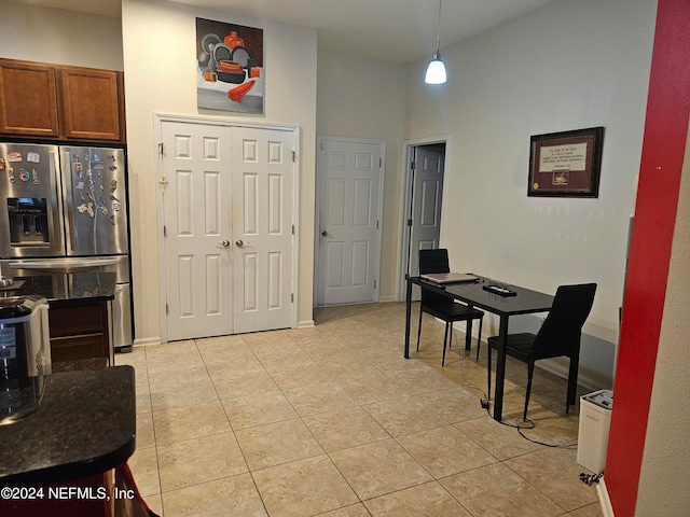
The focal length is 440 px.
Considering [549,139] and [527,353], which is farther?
[549,139]

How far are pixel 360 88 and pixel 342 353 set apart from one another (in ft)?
10.7

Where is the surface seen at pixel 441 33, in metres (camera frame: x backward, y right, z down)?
(-4.45, 0.98, -2.28)

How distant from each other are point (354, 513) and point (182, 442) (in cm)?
114

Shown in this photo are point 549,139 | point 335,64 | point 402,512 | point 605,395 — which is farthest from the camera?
point 335,64

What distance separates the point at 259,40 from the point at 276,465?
3681 mm

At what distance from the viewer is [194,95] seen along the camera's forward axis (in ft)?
13.1

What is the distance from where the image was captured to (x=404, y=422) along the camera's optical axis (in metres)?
2.86

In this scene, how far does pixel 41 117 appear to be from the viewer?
3.57m

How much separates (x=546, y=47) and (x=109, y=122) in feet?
12.4

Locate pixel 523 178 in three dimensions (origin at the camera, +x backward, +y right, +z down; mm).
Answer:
(-3963, 1614, -727)

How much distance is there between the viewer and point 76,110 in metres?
3.65

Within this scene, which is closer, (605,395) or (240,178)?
(605,395)

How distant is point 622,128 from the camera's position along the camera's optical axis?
3127 millimetres

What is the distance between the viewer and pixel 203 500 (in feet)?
6.89

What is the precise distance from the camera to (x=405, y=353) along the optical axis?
3.97 metres

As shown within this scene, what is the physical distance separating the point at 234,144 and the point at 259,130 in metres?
0.28

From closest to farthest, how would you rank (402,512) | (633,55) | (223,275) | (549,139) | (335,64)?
(402,512)
(633,55)
(549,139)
(223,275)
(335,64)

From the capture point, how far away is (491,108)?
4.29 meters

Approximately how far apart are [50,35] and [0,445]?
451cm

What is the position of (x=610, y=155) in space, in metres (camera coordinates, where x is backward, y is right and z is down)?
(-3.21, 1.95, -0.76)

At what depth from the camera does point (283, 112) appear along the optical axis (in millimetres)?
4363
